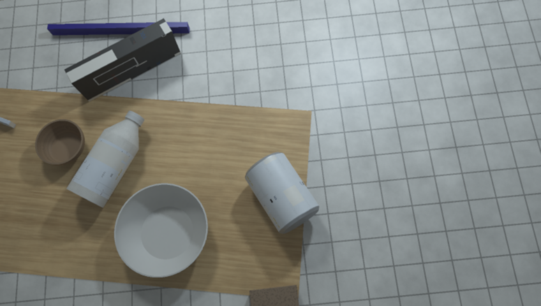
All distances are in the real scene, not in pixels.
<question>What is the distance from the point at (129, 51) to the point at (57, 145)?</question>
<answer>207 millimetres</answer>
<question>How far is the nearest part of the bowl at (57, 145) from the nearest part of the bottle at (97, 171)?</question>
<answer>20 millimetres</answer>
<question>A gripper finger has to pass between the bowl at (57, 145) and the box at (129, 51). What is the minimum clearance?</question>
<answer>50 millimetres</answer>
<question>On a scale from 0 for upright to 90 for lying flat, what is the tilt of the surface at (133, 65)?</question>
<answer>0 degrees</answer>
